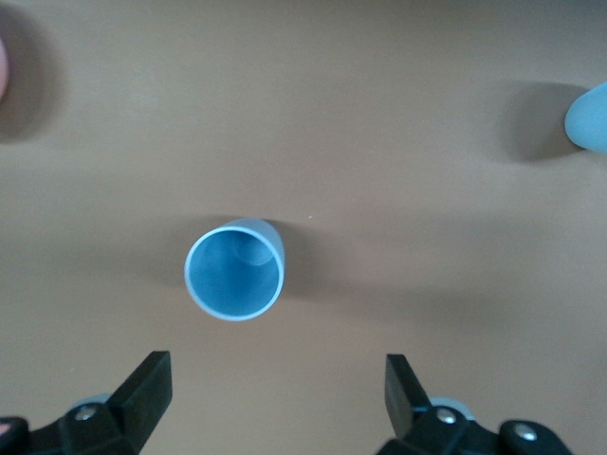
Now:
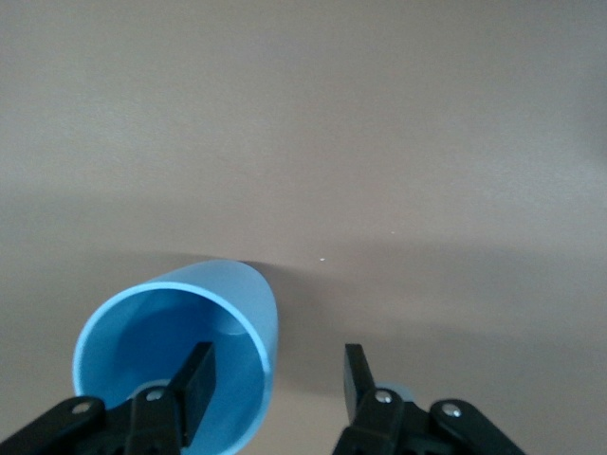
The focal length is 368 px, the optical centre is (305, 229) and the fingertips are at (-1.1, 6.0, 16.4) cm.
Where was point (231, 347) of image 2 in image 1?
[257, 271]
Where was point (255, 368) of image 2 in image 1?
[273, 278]
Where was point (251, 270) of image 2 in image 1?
[268, 224]
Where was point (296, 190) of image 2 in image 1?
[295, 174]
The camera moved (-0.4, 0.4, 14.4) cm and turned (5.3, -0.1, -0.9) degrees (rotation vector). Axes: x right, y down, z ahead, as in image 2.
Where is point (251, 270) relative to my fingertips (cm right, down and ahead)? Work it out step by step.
In image 1: (268, 224)
Lens distortion: small
With the camera's turn undone = (268, 224) rotated by (-5.3, 0.1, 0.9) degrees = (268, 258)
Shift in x = 268 − 251 = 17 px
Pixels from centre = 268 − 305 = -37 px
Depth = (focal length × move right − pixels from centre × move ahead) / shift = (368 × (-0.4) − (-37) × 14.4) / 17 = (-147.2 − (-532.8)) / 17 = 385.6 / 17 = 22.7 cm
Right of the camera = (x − centre x) × depth / focal length = (251 − 305) × 22.7 / 368 = -3.3 cm
Down from the camera = (y − centre y) × depth / focal length = (270 − 229) × 22.7 / 368 = 2.5 cm
From the fingertips = (right, down, depth) − fingertips = (-3.3, 2.5, 22.7) − (-1.1, 6.0, 16.4) = (-2.2, -3.5, 6.3) cm
Would the fingertips close on that exact spot? no
